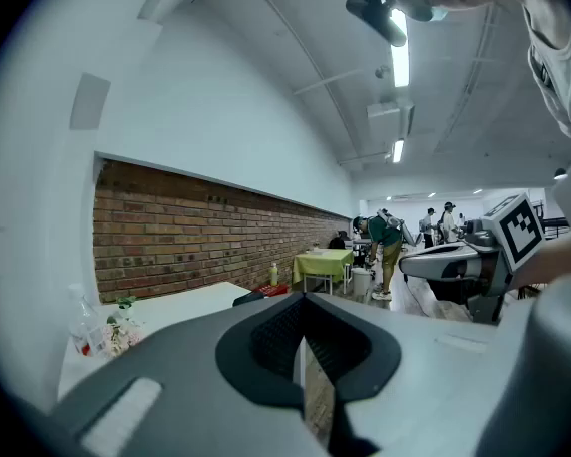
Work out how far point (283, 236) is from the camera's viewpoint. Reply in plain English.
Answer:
5.7 feet, roughly.
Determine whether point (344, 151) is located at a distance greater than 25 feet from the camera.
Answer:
No
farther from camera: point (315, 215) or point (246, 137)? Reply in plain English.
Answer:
Point (315, 215) is the more distant one.
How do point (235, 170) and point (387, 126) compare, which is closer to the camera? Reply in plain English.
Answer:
Point (235, 170), by the look of it.
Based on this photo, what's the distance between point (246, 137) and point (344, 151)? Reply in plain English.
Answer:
Looks like 9.7 feet.
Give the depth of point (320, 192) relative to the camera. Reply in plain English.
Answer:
I'd say 7.6 feet.
